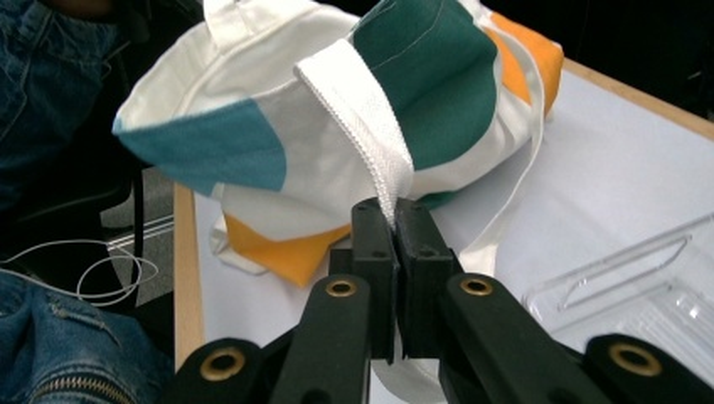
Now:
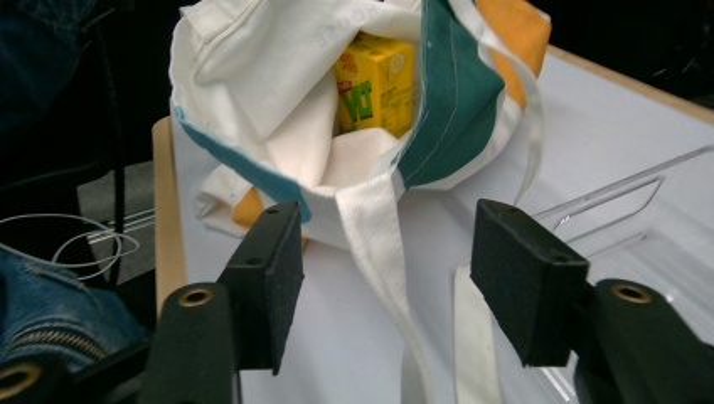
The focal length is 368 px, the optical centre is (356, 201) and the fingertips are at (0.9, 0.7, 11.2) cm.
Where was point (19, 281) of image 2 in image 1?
[46, 325]
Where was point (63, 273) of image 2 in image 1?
[86, 313]
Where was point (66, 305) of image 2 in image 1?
[89, 349]
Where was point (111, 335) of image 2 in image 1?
[131, 373]
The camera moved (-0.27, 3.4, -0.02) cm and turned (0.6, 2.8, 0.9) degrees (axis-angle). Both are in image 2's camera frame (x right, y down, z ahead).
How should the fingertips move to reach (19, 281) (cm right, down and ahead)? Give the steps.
Match in image 1: (46, 325)
Lens distortion: small
With the camera's turn undone = (46, 325) rotated by (-0.6, -2.8, -0.9) degrees = (15, 340)
Disparity in y = 340 - 281 = 59 px
Pixels from centre = 340 - 201 = 139 px
Depth = (focal length * move down - pixels from centre * move ahead) / disparity = (368 * 3.4 - 139 * (-0.02)) / 59 = (1251.2 - (-2.78)) / 59 = 1253.98 / 59 = 21.3 cm
Right of the camera: about -19.7 cm
Down from the camera: about 4.7 cm
From the fingertips = (right, down, depth) - fingertips = (-19.7, 4.7, 21.3) - (0.9, 0.7, 11.2) = (-20.6, 4.0, 10.1) cm
Between the fingers? no
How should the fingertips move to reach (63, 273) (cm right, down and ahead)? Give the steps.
Match in image 1: (86, 313)
Lens distortion: small
With the camera's turn undone = (86, 313) rotated by (-0.6, -2.8, -0.9) degrees = (58, 326)
Disparity in y = 326 - 273 = 53 px
Pixels from centre = 326 - 201 = 125 px
Depth = (focal length * move down - pixels from centre * move ahead) / disparity = (368 * 3.4 - 125 * (-0.02)) / 53 = (1251.2 - (-2.5)) / 53 = 1253.7 / 53 = 23.7 cm
Right of the camera: about -19.2 cm
Down from the camera: about 4.7 cm
From the fingertips = (right, down, depth) - fingertips = (-19.2, 4.7, 23.7) - (0.9, 0.7, 11.2) = (-20.1, 4.0, 12.5) cm
Between the fingers? no
